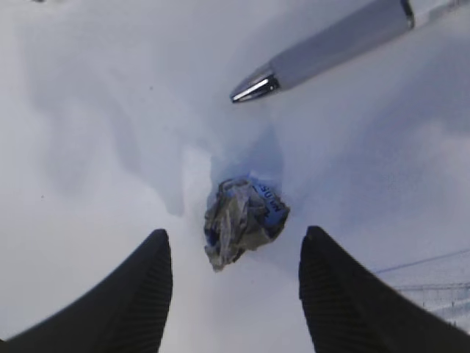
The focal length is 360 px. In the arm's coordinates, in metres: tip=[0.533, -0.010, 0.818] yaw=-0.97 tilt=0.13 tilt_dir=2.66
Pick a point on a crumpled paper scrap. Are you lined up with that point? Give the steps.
Crumpled paper scrap: pixel (242, 221)
Spot straight below the gripper: (234, 228)
Error right in the image: about 0.003 m
Error up in the image: about 0.002 m
Image right, in the arm's axes = (cos(yaw), sin(yaw)) = (cos(-0.97), sin(-0.97)) = (0.565, -0.825)
Image up, in the arm's axes = (-sin(yaw), cos(yaw)) = (0.825, 0.565)
Move = error right * image right + error up * image up = 0.003 * (0.565, -0.825) + 0.002 * (0.825, 0.565) = (0.003, -0.001) m
New position = tip + move = (0.533, -0.010) + (0.003, -0.001) = (0.536, -0.011) m
Length of the move = sqrt(0.003^2 + (-0.001)^2) = 0.003 m
Lined up (within 0.02 m)? 0.003 < 0.02, so yes
